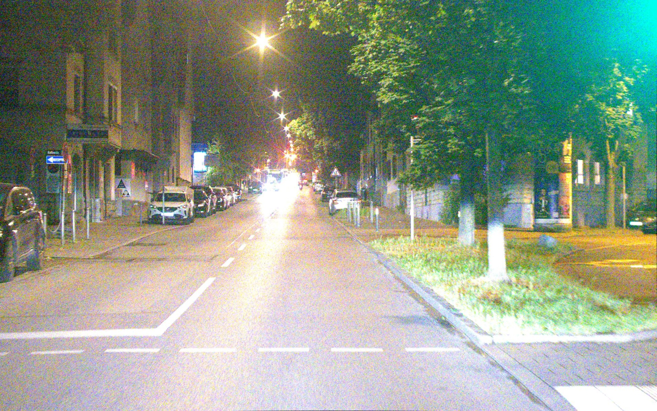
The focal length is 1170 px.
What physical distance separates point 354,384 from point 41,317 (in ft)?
20.2

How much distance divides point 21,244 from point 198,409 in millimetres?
12699

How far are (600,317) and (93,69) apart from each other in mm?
39014

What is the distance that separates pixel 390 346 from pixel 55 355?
10.4 ft

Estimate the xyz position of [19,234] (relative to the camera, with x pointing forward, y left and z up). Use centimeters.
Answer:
(1967, 515, -55)

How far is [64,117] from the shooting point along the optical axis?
149ft

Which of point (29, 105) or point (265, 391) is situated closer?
point (265, 391)

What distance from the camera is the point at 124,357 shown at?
10557 millimetres

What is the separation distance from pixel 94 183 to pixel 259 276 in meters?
29.7

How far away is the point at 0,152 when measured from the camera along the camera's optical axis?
4546cm

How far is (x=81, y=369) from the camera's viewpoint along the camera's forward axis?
9.95 m

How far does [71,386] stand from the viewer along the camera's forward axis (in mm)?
9073

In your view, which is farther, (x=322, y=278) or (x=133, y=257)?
(x=133, y=257)

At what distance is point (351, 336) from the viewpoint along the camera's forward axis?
12002mm

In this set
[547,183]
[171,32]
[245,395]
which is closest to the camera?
[245,395]

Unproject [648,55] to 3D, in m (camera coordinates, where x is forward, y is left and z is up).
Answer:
(18.47, -5.08, 2.28)

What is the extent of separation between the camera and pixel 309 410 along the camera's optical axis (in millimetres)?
7980

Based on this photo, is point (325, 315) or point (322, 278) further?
point (322, 278)

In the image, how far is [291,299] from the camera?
53.1 feet

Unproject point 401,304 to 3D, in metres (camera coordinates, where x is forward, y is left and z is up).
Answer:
(15.39, -0.98, -1.35)

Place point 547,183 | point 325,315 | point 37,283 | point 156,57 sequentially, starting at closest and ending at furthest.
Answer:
point 325,315 < point 37,283 < point 547,183 < point 156,57

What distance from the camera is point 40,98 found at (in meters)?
45.3

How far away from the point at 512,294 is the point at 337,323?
10.3ft
